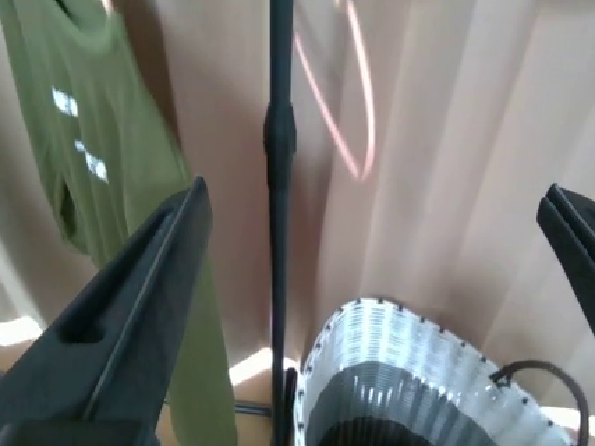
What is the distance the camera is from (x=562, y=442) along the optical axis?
1.748ft

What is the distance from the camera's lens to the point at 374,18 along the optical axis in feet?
1.742

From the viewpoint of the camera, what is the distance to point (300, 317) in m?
0.968

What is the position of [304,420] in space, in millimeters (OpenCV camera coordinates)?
(11, 249, 574)

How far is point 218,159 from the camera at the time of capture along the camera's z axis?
0.681m

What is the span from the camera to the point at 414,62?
558 millimetres

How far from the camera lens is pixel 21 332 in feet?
3.656

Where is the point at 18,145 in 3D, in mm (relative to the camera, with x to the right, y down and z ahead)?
(-419, -118, 730)

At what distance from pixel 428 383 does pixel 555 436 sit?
0.730 ft

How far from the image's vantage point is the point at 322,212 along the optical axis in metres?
0.748

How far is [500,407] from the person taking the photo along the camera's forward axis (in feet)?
1.987

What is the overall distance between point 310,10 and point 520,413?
1.878ft

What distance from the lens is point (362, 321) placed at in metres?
0.761

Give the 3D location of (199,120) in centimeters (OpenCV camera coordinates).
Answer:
(-13.0, -14.0, 63.5)
